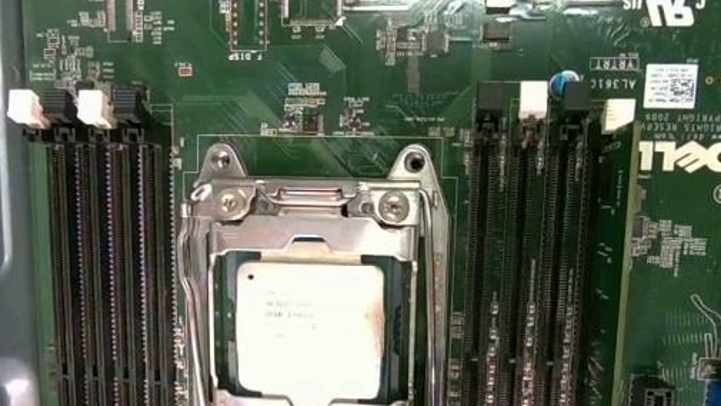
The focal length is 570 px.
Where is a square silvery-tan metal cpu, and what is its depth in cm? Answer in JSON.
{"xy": [311, 332], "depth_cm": 15.8}
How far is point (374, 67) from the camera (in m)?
0.155
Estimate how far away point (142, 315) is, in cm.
17.2
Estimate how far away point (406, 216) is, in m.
0.154
